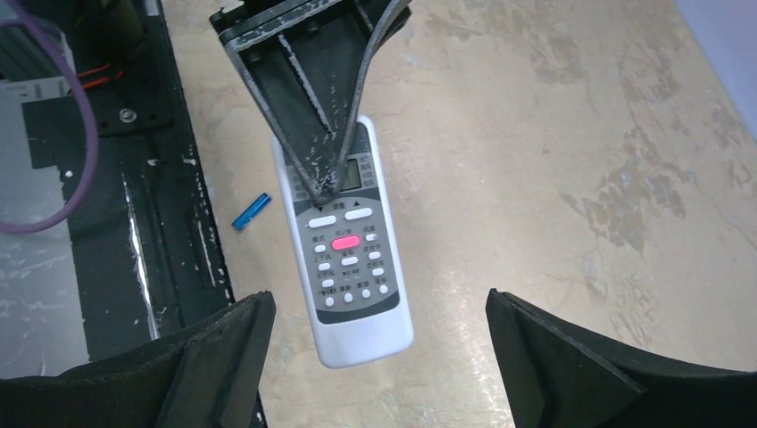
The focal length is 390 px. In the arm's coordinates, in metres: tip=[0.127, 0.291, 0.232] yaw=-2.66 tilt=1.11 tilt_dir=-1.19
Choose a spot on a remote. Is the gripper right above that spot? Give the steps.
Remote: at (353, 267)
Going straight down, the gripper lands at: (360, 300)
Error right in the picture ~ -0.005 m
Error up in the picture ~ 0.017 m
Picture right, in the arm's axes = (cos(yaw), sin(yaw)) = (cos(-2.66), sin(-2.66)) = (-0.886, -0.463)
Picture up, in the arm's axes = (-sin(yaw), cos(yaw)) = (0.463, -0.886)
Move = error right * picture right + error up * picture up = -0.005 * (-0.886, -0.463) + 0.017 * (0.463, -0.886) = (0.012, -0.013) m
Goal = tip + move = (0.127, 0.291) + (0.012, -0.013) = (0.139, 0.278) m
Length of the move = sqrt(0.012**2 + (-0.013)**2) = 0.018 m
Lined up (within 0.02 m)? 0.018 < 0.02, so yes
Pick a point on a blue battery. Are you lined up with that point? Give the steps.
Blue battery: at (251, 211)
Going straight down, the gripper lands at: (360, 300)
Error right in the picture ~ -0.082 m
Error up in the picture ~ 0.093 m
Picture right, in the arm's axes = (cos(yaw), sin(yaw)) = (cos(-2.66), sin(-2.66)) = (-0.886, -0.463)
Picture up, in the arm's axes = (-sin(yaw), cos(yaw)) = (0.463, -0.886)
Move = error right * picture right + error up * picture up = -0.082 * (-0.886, -0.463) + 0.093 * (0.463, -0.886) = (0.116, -0.044) m
Goal = tip + move = (0.127, 0.291) + (0.116, -0.044) = (0.243, 0.247) m
Length of the move = sqrt(0.116**2 + (-0.044)**2) = 0.124 m
Lined up (within 0.02 m)? 0.124 >= 0.02, so no
